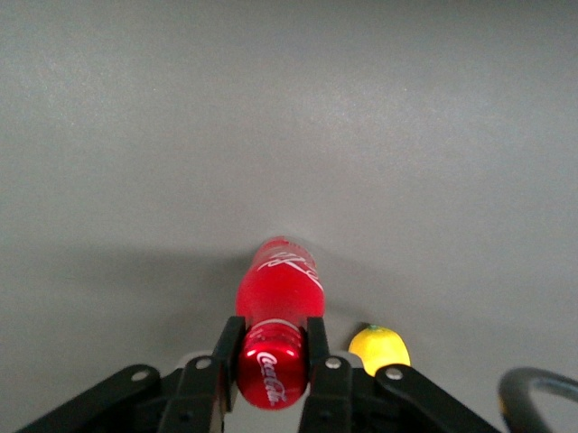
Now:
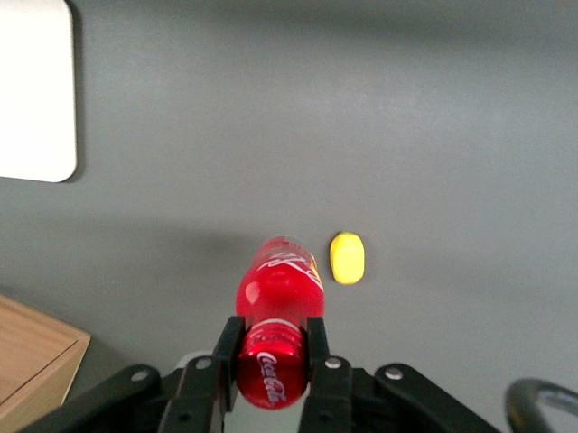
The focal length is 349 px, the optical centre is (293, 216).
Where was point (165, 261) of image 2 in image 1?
[57, 373]
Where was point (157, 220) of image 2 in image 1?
[43, 301]
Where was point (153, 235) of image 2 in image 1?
[36, 329]
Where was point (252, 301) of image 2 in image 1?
moved
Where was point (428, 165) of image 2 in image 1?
[514, 205]
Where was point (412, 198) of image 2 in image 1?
[488, 262]
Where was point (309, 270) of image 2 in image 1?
moved
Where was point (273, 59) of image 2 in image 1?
[248, 25]
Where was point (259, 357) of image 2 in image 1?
moved
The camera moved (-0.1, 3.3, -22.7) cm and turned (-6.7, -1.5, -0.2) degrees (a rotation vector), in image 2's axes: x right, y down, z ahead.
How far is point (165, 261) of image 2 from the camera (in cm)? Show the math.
In image 1: (57, 373)
Lens distortion: small
Without the rotation = (57, 373) rotated by (6.7, 1.5, 0.2) degrees = (79, 323)
Disparity in x = 79 − 165 = -86 px
Pixels from centre = 79 − 293 = -214 px
Depth = (focal length × move right − pixels from centre × move ahead) ÷ disparity = (349 × (-0.1) − (-214) × (-22.7)) ÷ (-86) = (-34.9 − 4857.8) ÷ (-86) = -4892.7 ÷ (-86) = 56.9 cm
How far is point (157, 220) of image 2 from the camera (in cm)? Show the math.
In image 1: (43, 301)
Lens distortion: small
Without the rotation = (43, 301) rotated by (6.7, 1.5, 0.2) degrees = (61, 257)
Disparity in x = 61 − 157 = -96 px
Pixels from centre = 61 − 293 = -232 px
Depth = (focal length × move right − pixels from centre × move ahead) ÷ disparity = (349 × (-0.1) − (-232) × (-22.7)) ÷ (-96) = (-34.9 − 5266.4) ÷ (-96) = -5301.3 ÷ (-96) = 55.2 cm
